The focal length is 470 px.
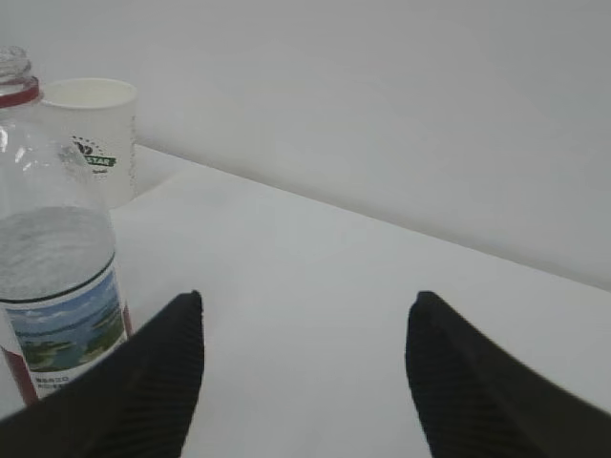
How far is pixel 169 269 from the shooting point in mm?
422

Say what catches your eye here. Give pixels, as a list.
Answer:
- Nongfu Spring water bottle [52, 239]

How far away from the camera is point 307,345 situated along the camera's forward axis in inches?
13.93

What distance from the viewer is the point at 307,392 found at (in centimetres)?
31.9

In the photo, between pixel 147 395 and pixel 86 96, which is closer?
pixel 147 395

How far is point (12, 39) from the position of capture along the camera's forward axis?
668 millimetres

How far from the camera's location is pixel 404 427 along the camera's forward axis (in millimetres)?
300

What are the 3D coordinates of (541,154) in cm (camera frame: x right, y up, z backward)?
(20.5, 5.1, -41.4)

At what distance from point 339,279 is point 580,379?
0.197 metres

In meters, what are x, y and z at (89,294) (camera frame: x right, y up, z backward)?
(-0.102, -0.039, -0.221)

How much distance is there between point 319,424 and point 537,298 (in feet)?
0.762

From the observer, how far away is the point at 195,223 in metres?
0.485

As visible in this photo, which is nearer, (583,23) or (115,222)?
(583,23)

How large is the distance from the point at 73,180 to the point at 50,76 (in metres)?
0.552

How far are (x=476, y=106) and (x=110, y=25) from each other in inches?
17.23

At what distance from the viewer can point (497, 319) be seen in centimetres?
38.8

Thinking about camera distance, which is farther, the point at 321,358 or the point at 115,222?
the point at 115,222

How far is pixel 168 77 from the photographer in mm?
571
